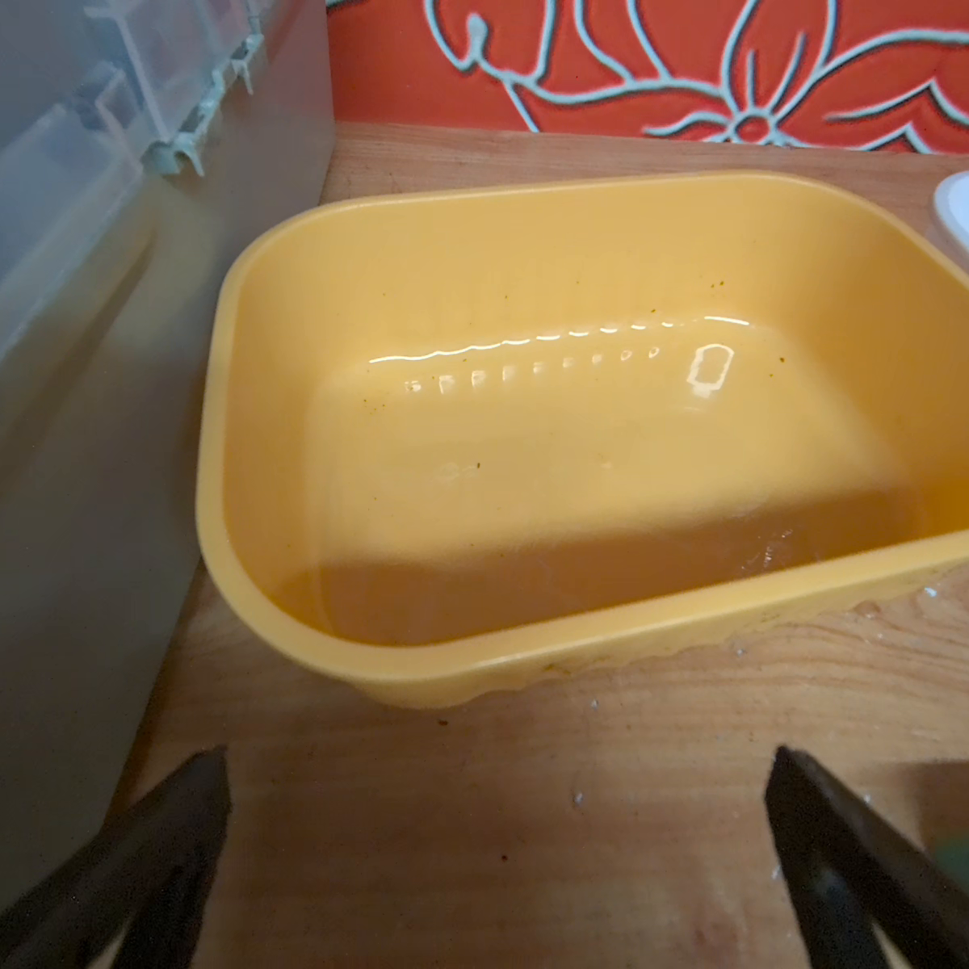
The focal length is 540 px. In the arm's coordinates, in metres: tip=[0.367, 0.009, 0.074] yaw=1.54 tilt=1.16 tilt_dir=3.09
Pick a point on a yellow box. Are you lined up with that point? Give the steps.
Yellow box: pixel (589, 434)
Spot straight below the gripper: (483, 833)
Error right in the picture ≈ 0.042 m
Error up in the picture ≈ 0.129 m
Picture right, in the arm's axes = (cos(yaw), sin(yaw)) = (cos(1.54), sin(1.54)) = (0.031, 1.000)
Picture up, in the arm's axes = (-sin(yaw), cos(yaw)) = (-1.000, 0.031)
Move = error right · picture right + error up · picture up = 0.042 · (0.031, 1.000) + 0.129 · (-1.000, 0.031) = (-0.128, 0.046) m
Goal = tip + move = (0.367, 0.009) + (-0.128, 0.046) = (0.239, 0.055) m
Length of the move = √((-0.128)² + 0.046²) = 0.136 m
Lined up (within 0.02 m)? 0.136 ≥ 0.02, so no
